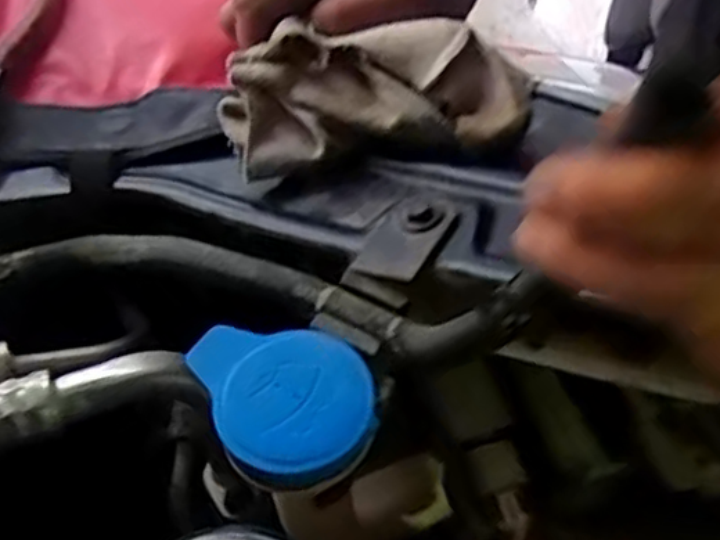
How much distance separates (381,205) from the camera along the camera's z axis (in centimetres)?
33.3

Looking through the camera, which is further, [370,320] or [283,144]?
[283,144]

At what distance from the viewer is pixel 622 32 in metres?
1.46

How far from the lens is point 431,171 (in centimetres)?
33.7

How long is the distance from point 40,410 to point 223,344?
0.08 m

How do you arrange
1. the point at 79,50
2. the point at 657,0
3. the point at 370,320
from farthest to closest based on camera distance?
the point at 657,0 > the point at 79,50 > the point at 370,320

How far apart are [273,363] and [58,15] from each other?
10.50 inches

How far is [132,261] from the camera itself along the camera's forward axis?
34.1 cm

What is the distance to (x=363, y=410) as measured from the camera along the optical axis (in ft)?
0.86

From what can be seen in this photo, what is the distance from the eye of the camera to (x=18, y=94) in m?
0.41

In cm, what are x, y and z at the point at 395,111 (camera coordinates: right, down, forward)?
(1.5, -6.4, 33.8)

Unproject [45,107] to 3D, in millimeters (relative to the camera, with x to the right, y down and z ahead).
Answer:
(-150, -78, 410)

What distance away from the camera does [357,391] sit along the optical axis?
0.27 metres

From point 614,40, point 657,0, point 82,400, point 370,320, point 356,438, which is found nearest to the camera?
point 356,438

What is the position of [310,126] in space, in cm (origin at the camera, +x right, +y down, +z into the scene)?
(-2.0, -5.9, 34.5)

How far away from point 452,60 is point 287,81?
0.07 m

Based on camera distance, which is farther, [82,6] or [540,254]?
[82,6]

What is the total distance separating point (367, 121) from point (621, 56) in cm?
130.7

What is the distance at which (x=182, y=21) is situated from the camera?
442 mm

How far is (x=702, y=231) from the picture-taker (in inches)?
6.39

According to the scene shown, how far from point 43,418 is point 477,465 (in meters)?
0.16

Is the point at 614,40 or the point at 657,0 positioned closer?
the point at 657,0

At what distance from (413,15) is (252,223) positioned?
115mm
